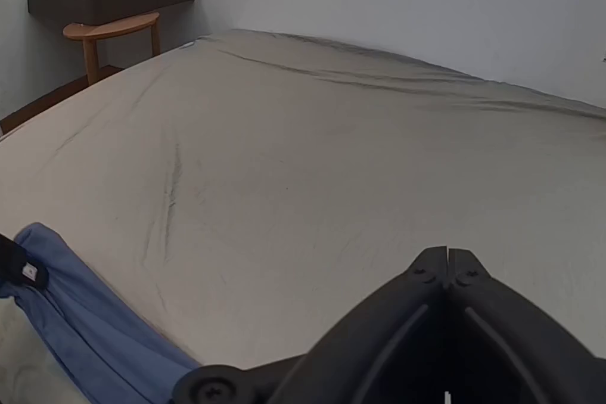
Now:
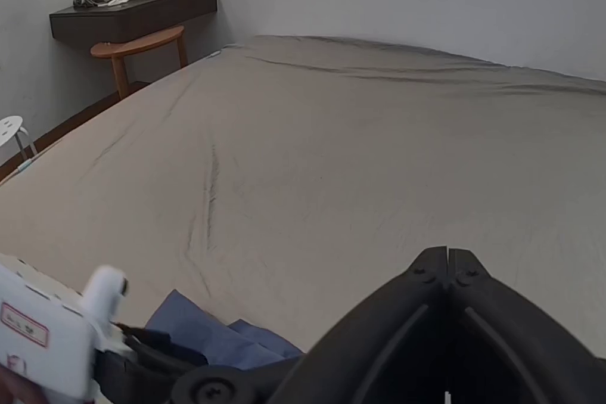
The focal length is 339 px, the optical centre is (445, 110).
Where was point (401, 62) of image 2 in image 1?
[377, 68]
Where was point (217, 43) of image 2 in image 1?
[191, 34]
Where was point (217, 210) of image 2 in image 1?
[176, 216]
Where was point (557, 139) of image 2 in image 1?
[533, 160]
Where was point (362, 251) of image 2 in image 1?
[326, 271]
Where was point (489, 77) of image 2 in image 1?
[466, 91]
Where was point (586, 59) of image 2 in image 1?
[565, 79]
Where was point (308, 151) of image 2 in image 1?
[275, 158]
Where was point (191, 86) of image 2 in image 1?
[160, 78]
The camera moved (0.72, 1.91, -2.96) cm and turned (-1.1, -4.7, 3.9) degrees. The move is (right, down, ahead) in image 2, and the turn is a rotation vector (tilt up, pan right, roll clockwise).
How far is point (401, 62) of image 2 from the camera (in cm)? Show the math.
Match in image 1: (377, 68)
Lens distortion: small
Without the rotation = (377, 68) rotated by (1.1, 4.7, -3.9) degrees = (402, 66)
Shift in y = 66 − 62 = 4 px, too small to triangulate
Depth by eye ≈ 125.0 cm
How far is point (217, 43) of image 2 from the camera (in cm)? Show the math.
Match in image 1: (191, 34)
Lens distortion: too large to triangulate
Depth by eye ≈ 154.7 cm
